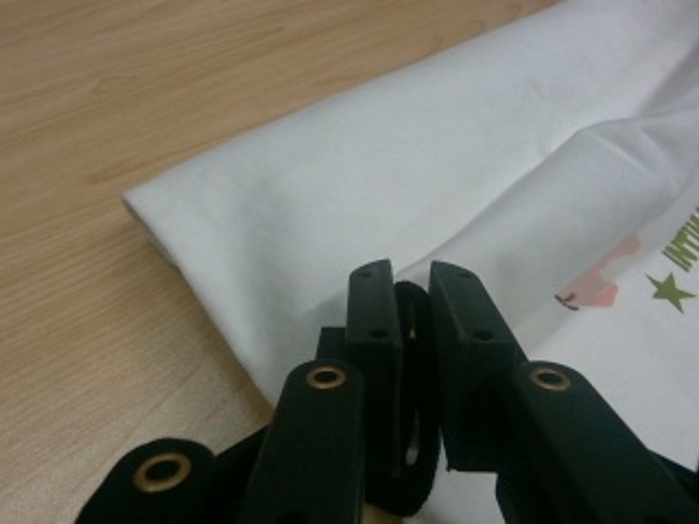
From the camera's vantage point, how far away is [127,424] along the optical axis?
12.4 cm

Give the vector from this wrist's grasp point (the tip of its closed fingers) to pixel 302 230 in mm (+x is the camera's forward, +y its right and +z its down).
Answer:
(23, -26, -17)

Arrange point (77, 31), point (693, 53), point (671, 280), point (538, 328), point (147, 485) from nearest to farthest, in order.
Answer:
point (147, 485) < point (538, 328) < point (671, 280) < point (693, 53) < point (77, 31)

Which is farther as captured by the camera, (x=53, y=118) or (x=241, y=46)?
(x=241, y=46)

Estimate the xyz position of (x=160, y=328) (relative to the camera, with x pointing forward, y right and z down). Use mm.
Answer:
(143, -57, 20)

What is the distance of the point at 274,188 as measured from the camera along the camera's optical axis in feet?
0.487

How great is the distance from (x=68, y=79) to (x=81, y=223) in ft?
0.322

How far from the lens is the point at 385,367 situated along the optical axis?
0.074 m

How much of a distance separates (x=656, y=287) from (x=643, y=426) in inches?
2.31

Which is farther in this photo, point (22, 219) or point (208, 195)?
point (22, 219)

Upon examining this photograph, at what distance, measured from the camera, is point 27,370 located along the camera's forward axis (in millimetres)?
132

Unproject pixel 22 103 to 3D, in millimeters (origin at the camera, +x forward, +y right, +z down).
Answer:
(208, -141, -69)

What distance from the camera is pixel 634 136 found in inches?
6.67

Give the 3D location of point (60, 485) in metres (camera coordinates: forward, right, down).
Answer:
(0.114, -0.069, 0.054)

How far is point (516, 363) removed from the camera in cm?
7.3

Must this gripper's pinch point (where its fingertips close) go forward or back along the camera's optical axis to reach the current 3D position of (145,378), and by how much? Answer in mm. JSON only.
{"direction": "forward", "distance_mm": 20}

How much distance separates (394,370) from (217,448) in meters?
0.066

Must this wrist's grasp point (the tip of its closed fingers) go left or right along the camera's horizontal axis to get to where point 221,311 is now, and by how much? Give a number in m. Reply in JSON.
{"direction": "left", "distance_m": 0.043}

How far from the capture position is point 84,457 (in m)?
0.119

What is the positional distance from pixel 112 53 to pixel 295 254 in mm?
185

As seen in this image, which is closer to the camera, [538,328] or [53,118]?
[538,328]

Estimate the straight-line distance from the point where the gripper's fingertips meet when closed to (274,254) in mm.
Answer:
38

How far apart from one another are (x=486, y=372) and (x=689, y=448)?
9.9cm

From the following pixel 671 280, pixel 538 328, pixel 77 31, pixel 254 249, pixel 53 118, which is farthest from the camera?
pixel 77 31

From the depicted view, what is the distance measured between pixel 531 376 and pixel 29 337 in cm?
13.8

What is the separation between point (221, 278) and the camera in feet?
0.395

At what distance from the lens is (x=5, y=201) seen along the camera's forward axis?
0.170 metres
